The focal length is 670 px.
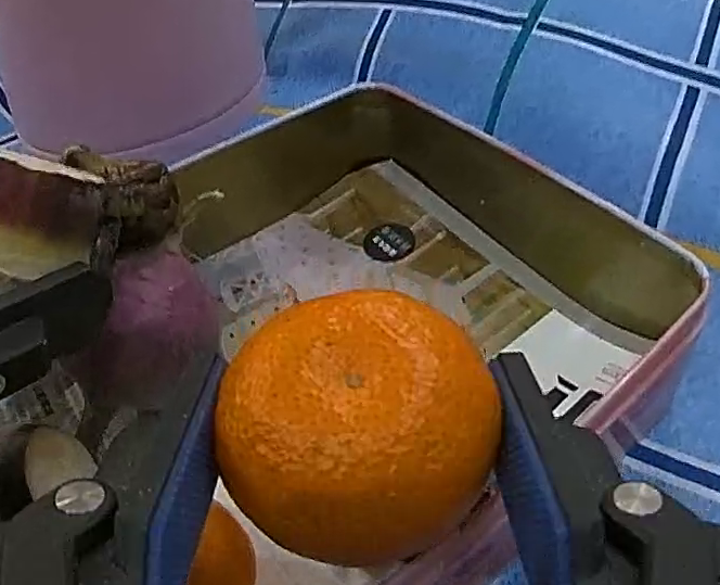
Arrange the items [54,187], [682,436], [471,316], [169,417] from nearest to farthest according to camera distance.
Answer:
1. [169,417]
2. [54,187]
3. [682,436]
4. [471,316]

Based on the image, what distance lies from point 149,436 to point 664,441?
14.6 centimetres

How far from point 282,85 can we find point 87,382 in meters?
0.217

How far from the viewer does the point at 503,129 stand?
26.3 centimetres

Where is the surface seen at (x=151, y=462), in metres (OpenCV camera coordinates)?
(-0.029, 0.024, 0.088)

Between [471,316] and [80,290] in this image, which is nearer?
[80,290]

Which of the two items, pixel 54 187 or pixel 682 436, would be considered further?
pixel 682 436

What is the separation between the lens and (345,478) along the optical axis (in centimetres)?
9.1

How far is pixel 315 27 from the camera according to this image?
13.19 inches

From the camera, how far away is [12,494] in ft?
0.440

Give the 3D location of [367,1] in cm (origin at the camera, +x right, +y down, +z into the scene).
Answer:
(0.4, -14.7, 31.7)

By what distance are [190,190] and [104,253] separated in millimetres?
77

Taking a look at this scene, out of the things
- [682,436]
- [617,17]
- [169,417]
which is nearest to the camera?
[169,417]

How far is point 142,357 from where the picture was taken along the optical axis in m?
0.159

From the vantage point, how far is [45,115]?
272mm

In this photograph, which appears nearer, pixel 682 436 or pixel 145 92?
pixel 682 436

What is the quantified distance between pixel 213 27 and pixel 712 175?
0.217m

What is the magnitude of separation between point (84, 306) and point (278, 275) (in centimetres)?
10.1

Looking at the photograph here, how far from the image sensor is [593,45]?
0.837 ft

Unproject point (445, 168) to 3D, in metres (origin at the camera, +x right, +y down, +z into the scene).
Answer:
(0.031, -0.044, 0.234)

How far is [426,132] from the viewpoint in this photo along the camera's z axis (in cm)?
23.1

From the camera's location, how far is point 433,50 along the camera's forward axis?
289 millimetres
